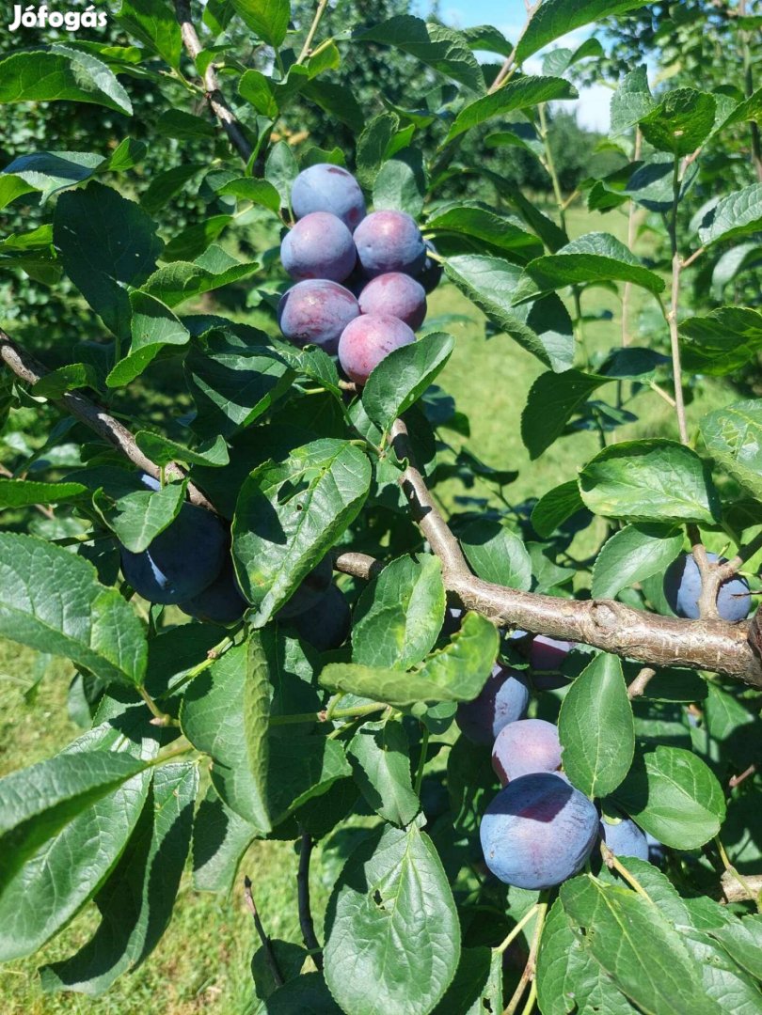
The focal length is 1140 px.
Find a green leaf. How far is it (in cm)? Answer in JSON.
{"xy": [136, 887], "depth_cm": 37.0}
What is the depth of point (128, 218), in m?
0.42
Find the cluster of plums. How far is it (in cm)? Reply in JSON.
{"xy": [535, 783], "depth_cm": 41.2}
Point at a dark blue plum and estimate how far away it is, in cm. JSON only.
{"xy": [538, 832], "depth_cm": 39.4}
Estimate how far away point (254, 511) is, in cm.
37.7
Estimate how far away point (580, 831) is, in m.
0.40
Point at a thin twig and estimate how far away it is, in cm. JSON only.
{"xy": [306, 901], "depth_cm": 47.9}
